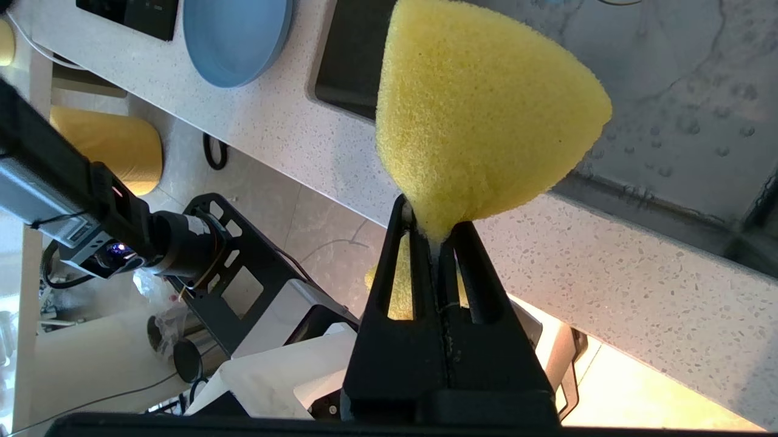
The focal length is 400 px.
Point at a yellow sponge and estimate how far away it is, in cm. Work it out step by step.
Location: (493, 114)
Endpoints: (378, 151), (557, 44)
Span in pixels = √((557 - 378)² + (151 - 44)²) = 209 px
Real span ≈ 4.8 cm
Depth = focal length · real span / span in pixels = 400 · 4.8 / 209 = 9.2 cm
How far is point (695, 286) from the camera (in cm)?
29.3
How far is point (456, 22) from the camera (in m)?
0.085
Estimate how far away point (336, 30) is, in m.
0.472
